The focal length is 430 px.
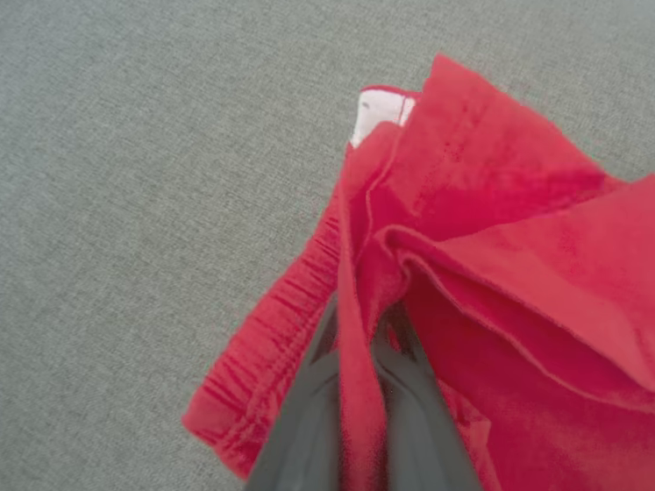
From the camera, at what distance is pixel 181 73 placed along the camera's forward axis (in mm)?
207

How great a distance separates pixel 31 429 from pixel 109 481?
0.036m

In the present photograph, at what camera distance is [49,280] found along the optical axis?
17.7 centimetres

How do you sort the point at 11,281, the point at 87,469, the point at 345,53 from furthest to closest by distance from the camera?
the point at 345,53, the point at 11,281, the point at 87,469

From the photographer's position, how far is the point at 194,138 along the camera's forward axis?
192mm

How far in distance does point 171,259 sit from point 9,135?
3.94 inches

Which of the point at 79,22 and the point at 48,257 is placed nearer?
the point at 48,257

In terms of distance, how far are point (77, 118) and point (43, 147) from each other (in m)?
0.019

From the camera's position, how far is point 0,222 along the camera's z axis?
0.622 ft

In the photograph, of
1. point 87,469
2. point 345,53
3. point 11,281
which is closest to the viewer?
point 87,469

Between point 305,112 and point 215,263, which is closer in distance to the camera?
point 215,263

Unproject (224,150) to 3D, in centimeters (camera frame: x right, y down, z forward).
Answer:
(-4.1, -3.9, 18.8)

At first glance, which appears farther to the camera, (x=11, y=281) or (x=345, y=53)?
(x=345, y=53)

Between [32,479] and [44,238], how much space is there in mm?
90

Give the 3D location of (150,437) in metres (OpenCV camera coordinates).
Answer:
(-0.062, 0.068, 0.152)

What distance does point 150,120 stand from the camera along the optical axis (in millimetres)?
198

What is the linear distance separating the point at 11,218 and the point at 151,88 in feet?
0.259

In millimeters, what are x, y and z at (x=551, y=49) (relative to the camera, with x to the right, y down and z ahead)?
(105, -92, 196)

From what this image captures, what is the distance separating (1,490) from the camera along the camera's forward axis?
0.156 m

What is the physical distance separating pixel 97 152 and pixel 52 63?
0.059 m

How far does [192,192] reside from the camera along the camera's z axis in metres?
0.182

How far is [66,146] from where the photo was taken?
7.80 inches

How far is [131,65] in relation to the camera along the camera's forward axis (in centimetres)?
21.2
